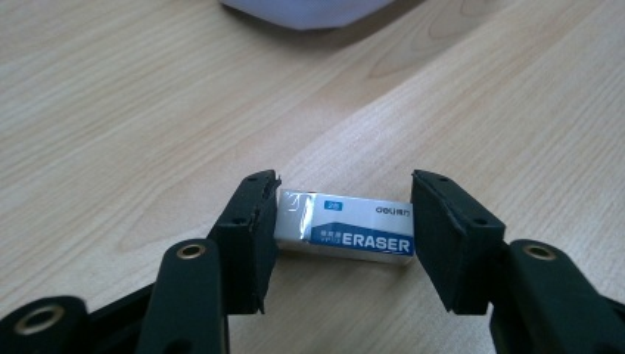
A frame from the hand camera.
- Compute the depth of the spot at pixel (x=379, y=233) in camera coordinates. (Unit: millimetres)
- Somewhere near 89 millimetres.
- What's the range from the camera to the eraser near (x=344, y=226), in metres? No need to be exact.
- Maybe 0.09 metres.
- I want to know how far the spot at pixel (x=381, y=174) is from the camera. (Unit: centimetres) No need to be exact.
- It's 13 centimetres away.
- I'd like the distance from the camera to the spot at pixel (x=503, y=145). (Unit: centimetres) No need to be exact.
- The depth is 13 centimetres.
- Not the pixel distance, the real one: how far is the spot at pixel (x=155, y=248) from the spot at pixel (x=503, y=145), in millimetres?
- Roughly 142 millimetres.
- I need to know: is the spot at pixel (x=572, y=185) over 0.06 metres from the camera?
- Yep
